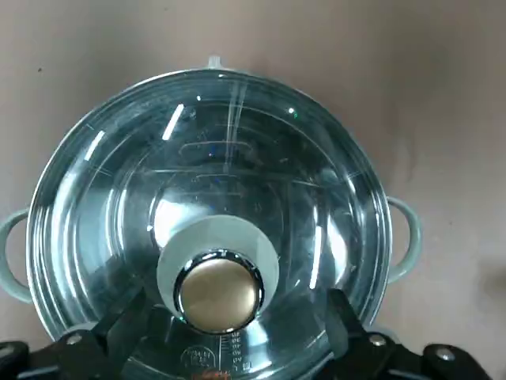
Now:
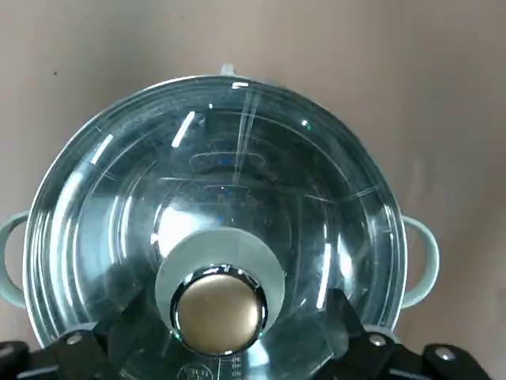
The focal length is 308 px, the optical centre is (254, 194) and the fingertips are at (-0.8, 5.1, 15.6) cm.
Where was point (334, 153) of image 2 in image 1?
[321, 139]
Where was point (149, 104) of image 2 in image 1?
[140, 100]
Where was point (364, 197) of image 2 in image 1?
[351, 181]
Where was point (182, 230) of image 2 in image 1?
[177, 220]
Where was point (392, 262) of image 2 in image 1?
[378, 241]
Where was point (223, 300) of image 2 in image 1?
[222, 282]
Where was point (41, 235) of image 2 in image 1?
[42, 231]
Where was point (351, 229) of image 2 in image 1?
[339, 211]
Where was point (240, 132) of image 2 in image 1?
[229, 123]
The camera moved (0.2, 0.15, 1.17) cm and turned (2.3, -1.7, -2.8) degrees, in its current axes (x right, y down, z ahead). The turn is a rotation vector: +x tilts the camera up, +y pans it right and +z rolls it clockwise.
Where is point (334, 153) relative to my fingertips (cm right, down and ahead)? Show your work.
Same point in image 1: (321, 139)
Lens distortion: small
Without the rotation = (321, 139) rotated by (-2.3, 1.7, 2.8) degrees = (333, 155)
Shift in y = 155 − 153 = 2 px, too small to triangulate
Depth by eye ≈ 19.4 cm
Right of the camera = (x − centre x) × depth ÷ focal length = (334 − 254) × 19.4 ÷ 308 = 5.0 cm
Down from the camera = (y − centre y) × depth ÷ focal length = (153 − 194) × 19.4 ÷ 308 = -2.6 cm
Offset = (right, down, depth) − fingertips = (5.0, -2.6, 19.4) − (-0.8, 5.1, 15.6) = (5.8, -7.7, 3.8) cm
Between the fingers? no
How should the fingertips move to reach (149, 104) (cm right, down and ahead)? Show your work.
Same point in image 1: (140, 100)
Lens distortion: small
Without the rotation = (140, 100) rotated by (-2.3, 1.7, 2.8) degrees = (156, 109)
Shift in x = 156 − 149 = 7 px, too small to triangulate
Depth by eye ≈ 18.8 cm
Right of the camera = (x − centre x) × depth ÷ focal length = (149 − 254) × 18.8 ÷ 308 = -6.4 cm
Down from the camera = (y − centre y) × depth ÷ focal length = (104 − 194) × 18.8 ÷ 308 = -5.5 cm
Offset = (right, down, depth) − fingertips = (-6.4, -5.5, 18.8) − (-0.8, 5.1, 15.6) = (-5.6, -10.6, 3.2) cm
Between the fingers? no
